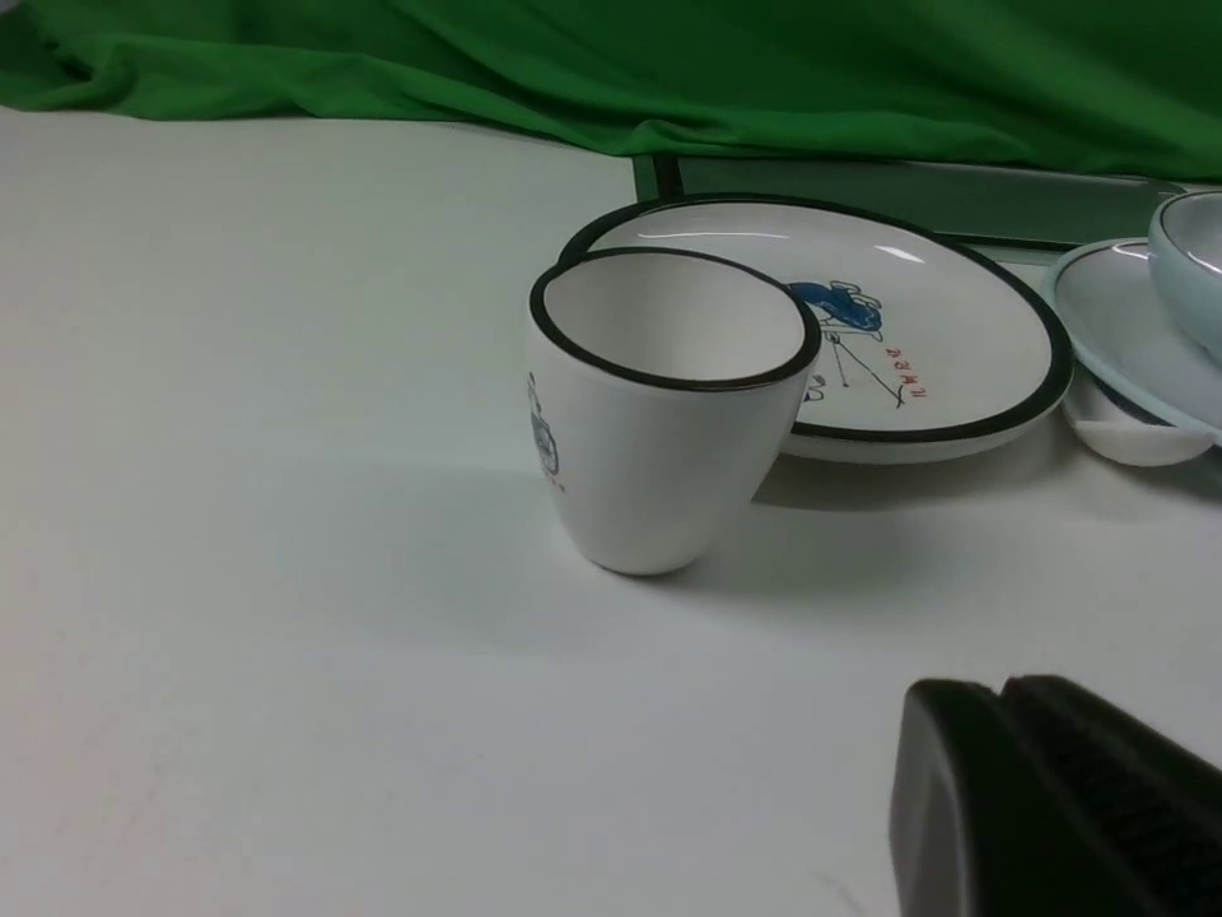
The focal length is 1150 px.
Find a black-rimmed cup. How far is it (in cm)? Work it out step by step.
Pixel: (675, 339)
Opposite edges: (673, 250), (673, 569)
Span in the image = 569 − 250 = 319 px
Actual span ≈ 9.1 cm
Distance = focal length × actual span / span in the image = 1150 × 9.1 / 319 = 32.8 cm
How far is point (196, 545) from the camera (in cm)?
32.8
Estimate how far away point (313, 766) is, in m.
0.27
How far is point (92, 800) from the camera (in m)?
0.26
